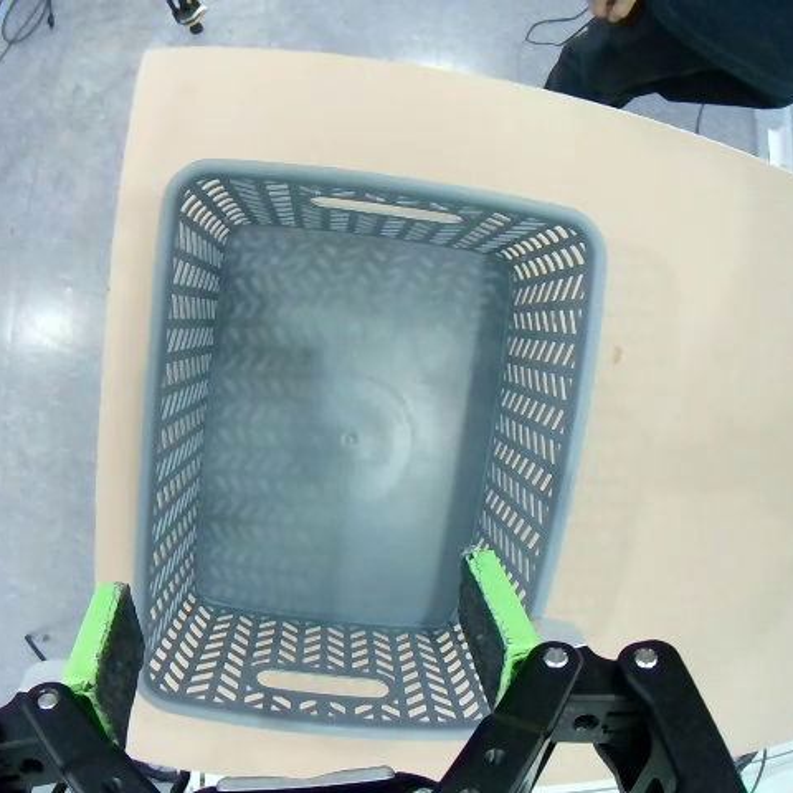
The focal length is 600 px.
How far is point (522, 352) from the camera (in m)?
0.37
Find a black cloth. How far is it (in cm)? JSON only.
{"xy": [617, 61], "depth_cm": 66.0}
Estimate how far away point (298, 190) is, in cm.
29.5
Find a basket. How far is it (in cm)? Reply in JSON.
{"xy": [374, 342], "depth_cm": 40.1}
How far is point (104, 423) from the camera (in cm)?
42.1
